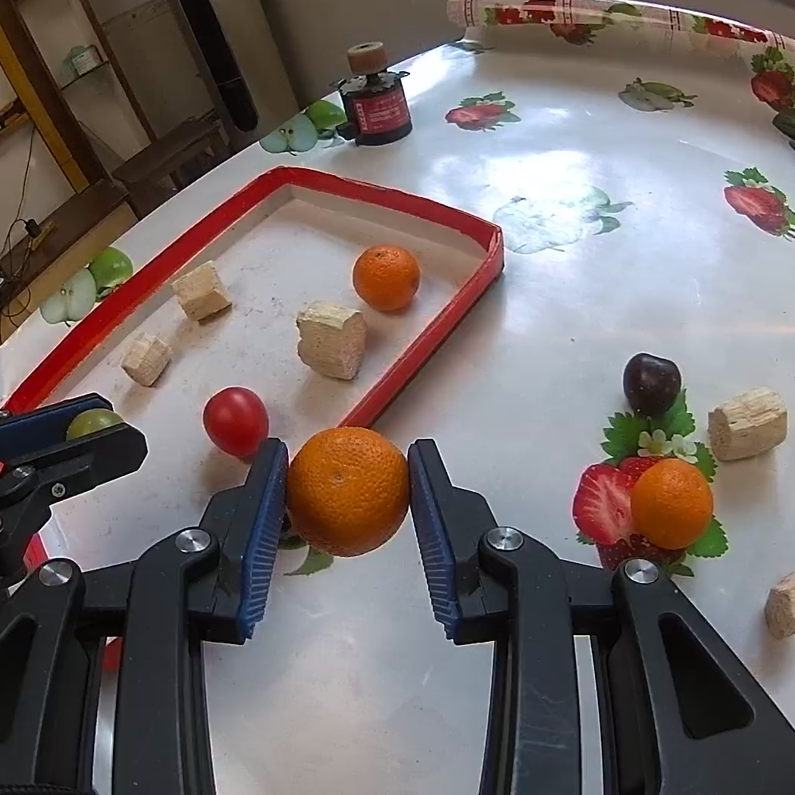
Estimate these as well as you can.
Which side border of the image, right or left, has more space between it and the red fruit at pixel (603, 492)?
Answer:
left
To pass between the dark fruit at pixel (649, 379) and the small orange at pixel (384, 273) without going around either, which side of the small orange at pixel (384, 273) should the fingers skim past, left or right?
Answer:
right
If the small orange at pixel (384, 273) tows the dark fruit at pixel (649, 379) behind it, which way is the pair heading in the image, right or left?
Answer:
left
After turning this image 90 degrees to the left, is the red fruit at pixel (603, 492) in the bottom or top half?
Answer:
top
